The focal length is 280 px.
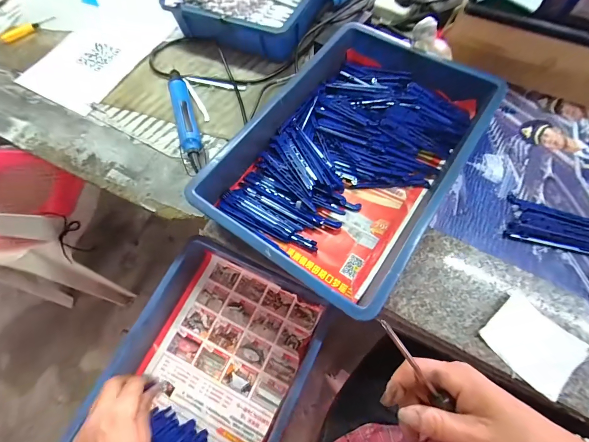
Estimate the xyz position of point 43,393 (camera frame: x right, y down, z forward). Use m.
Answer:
(-0.856, 0.589, 0.969)

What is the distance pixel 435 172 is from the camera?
0.45m

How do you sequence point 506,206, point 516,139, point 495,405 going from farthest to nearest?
point 516,139
point 506,206
point 495,405

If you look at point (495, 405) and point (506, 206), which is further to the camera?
point (506, 206)

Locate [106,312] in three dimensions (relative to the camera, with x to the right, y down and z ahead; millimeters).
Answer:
(-725, 353, 1097)

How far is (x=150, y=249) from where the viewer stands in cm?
113.0

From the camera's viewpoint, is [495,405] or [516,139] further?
[516,139]

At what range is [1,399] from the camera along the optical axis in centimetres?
100.8

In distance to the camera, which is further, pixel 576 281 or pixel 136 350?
pixel 136 350

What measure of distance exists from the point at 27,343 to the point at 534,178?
5.077ft

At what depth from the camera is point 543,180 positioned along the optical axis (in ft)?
1.50

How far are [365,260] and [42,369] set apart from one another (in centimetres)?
123.8

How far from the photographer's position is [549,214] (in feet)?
1.38

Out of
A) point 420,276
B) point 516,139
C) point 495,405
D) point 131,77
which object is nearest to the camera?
point 495,405

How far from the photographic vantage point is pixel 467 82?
466 mm

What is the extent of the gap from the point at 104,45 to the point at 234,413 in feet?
2.65

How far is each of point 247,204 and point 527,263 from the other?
0.41m

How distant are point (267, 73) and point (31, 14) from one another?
0.64 m

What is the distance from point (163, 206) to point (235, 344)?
0.28m

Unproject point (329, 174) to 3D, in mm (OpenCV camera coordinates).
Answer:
(53, -71, 432)

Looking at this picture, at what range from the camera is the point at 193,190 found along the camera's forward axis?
0.38 metres

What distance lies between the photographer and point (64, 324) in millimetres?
1012

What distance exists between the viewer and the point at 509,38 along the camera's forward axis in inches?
21.49
